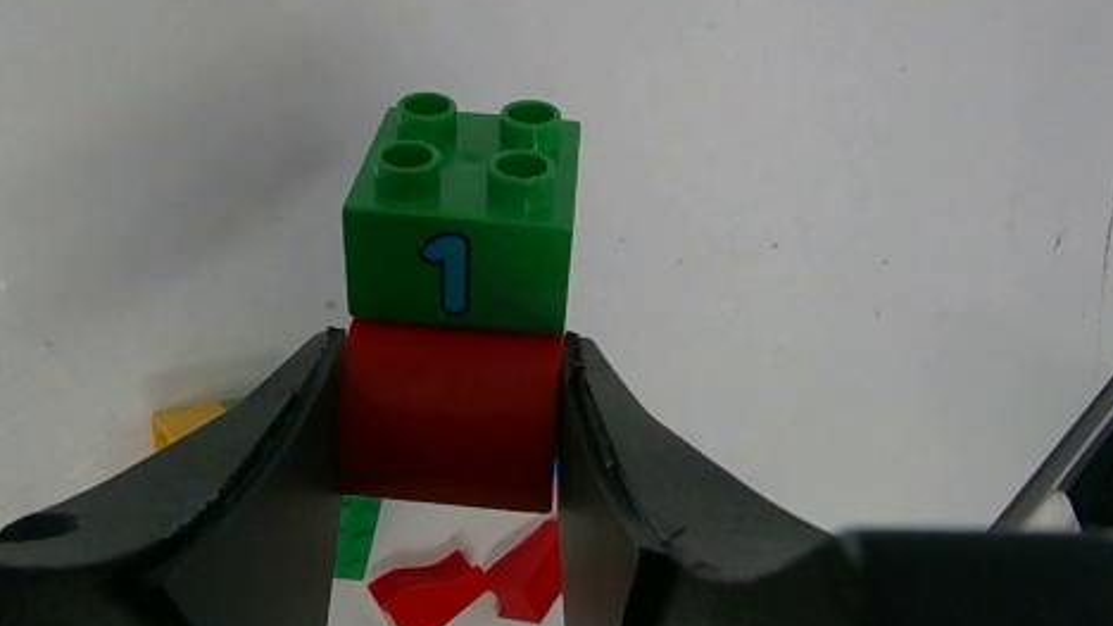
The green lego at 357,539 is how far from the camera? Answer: 28.0 cm.
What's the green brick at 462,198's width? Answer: 3.0 cm.
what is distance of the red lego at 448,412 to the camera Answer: 12.9 cm.
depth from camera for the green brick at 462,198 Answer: 12.6 cm.
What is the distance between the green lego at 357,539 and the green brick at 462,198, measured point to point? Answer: 18.4 cm.
